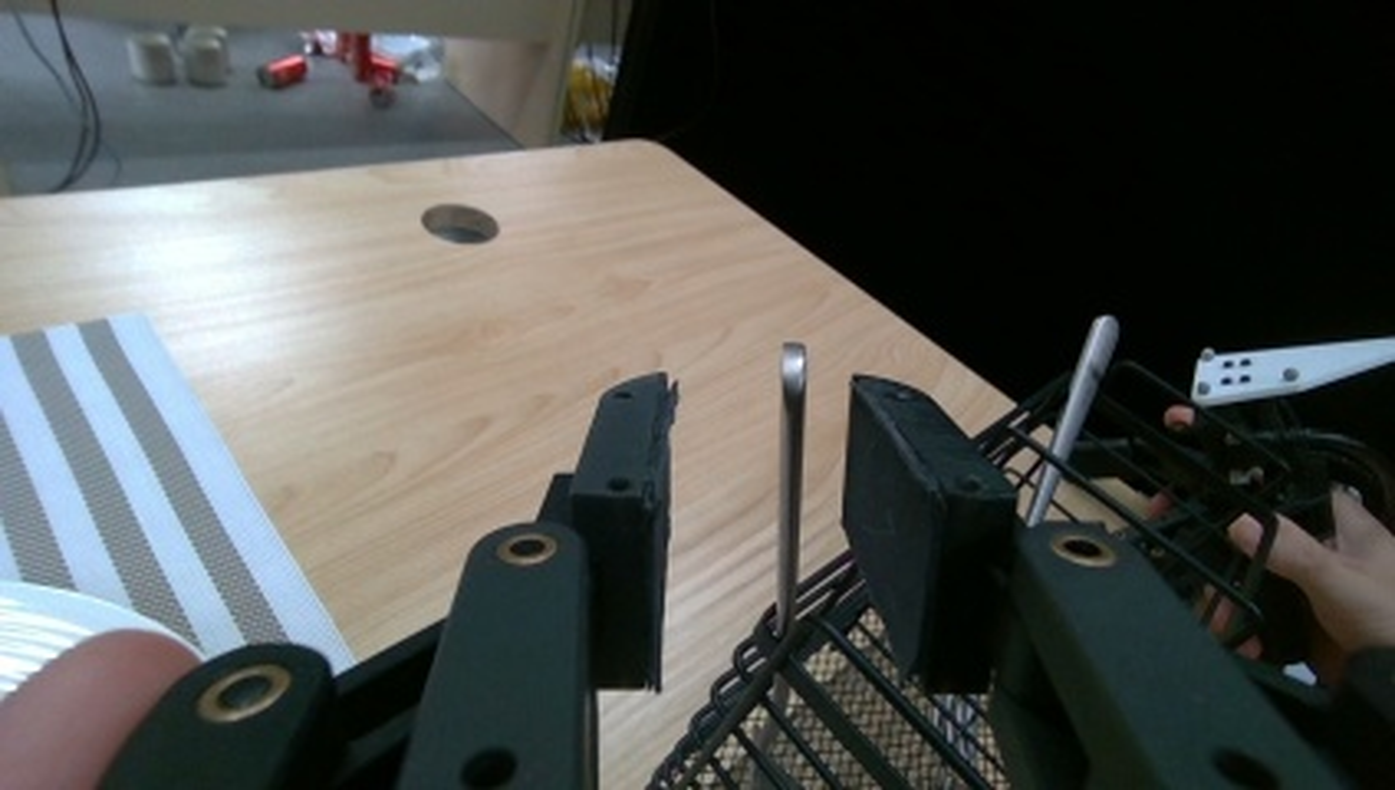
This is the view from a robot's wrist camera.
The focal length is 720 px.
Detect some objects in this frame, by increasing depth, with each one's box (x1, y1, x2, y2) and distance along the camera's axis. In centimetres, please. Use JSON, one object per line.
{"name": "striped placemat", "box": [0, 316, 352, 672], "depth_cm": 27.0}
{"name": "white cup", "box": [128, 33, 178, 86], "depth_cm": 175.6}
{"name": "white cup", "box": [181, 36, 230, 86], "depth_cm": 181.3}
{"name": "red can", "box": [257, 56, 309, 89], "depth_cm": 193.5}

